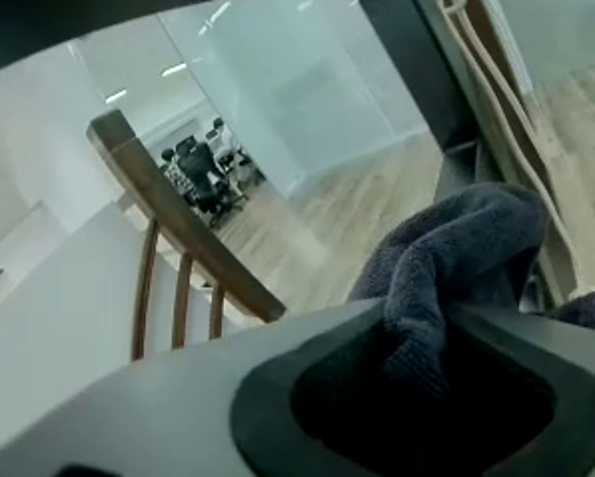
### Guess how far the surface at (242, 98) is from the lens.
Roughly 290.5 cm

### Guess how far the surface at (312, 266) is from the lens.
Roughly 187.4 cm

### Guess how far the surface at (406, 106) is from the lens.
Roughly 217.8 cm

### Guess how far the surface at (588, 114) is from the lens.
Roughly 99.8 cm

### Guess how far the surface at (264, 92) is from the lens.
Roughly 282.0 cm

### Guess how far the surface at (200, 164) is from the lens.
Roughly 380.0 cm

